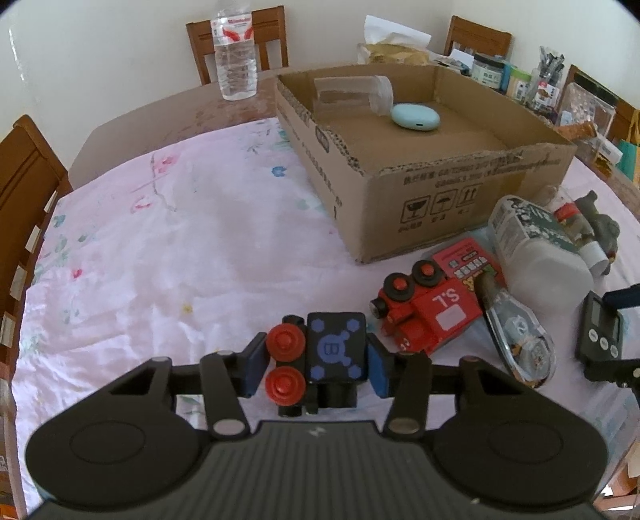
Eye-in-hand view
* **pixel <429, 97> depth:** 372 millimetres
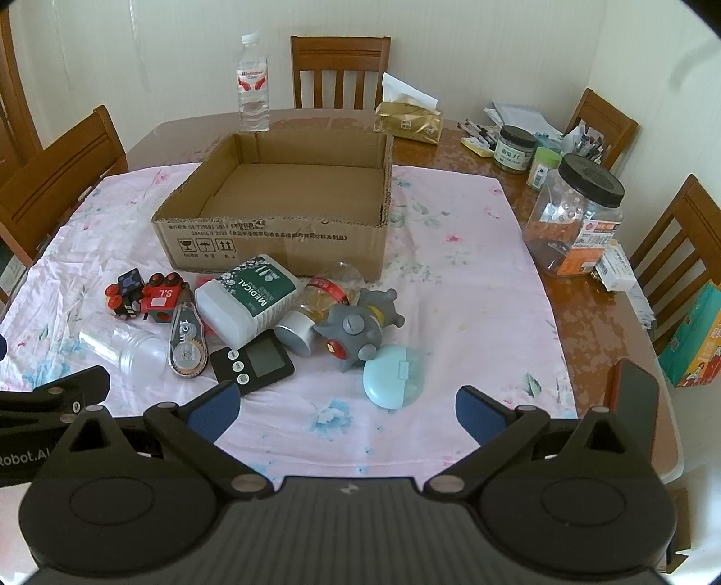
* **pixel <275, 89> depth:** 1183 millimetres
